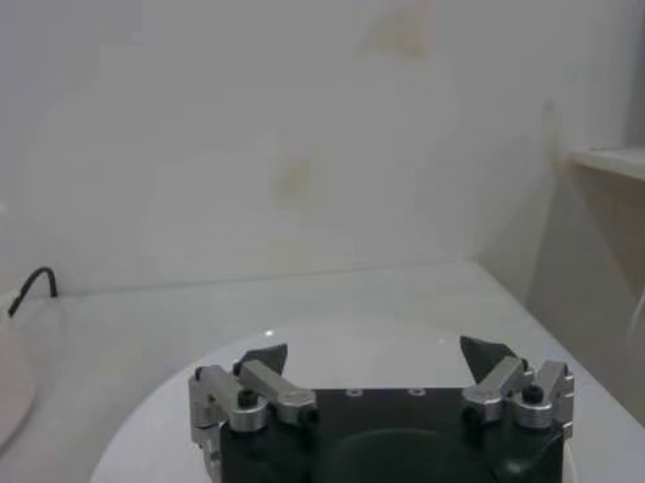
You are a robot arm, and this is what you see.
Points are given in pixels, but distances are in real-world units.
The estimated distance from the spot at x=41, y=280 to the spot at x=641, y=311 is 92.0 cm.
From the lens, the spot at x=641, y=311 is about 66.6 cm away.
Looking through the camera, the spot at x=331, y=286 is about 59.3 cm away.
